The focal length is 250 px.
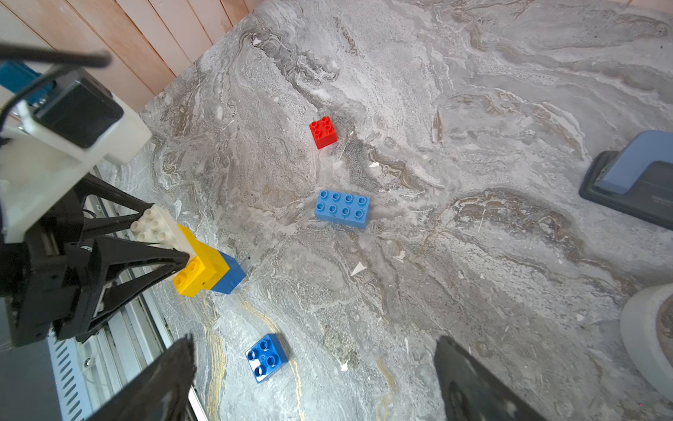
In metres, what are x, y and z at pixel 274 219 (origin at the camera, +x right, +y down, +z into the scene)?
(-0.088, 0.012, 0.343)

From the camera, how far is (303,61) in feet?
1.522

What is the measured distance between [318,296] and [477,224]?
196 millimetres

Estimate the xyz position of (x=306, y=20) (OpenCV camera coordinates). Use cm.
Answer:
(-6.4, -36.8, 51.3)

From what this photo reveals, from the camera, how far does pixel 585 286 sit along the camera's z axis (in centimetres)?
25.6

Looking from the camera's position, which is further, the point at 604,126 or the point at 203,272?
the point at 604,126

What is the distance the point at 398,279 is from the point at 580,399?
0.164m

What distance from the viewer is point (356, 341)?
0.878 feet

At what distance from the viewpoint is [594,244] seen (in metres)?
0.268

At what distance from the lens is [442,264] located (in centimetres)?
28.4

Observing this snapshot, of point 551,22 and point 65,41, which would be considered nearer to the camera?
point 551,22

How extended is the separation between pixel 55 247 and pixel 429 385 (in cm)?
30.8

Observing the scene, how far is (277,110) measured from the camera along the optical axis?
16.77 inches

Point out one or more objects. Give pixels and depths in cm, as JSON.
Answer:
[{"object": "part-built spoon", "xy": [200, 268], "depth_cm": 22.4}, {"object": "tabletop", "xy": [475, 260], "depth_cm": 28.0}]

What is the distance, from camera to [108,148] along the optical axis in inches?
5.26

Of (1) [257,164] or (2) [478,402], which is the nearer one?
(2) [478,402]

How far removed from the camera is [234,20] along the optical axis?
580 millimetres

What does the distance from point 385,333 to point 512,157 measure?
24.5 cm
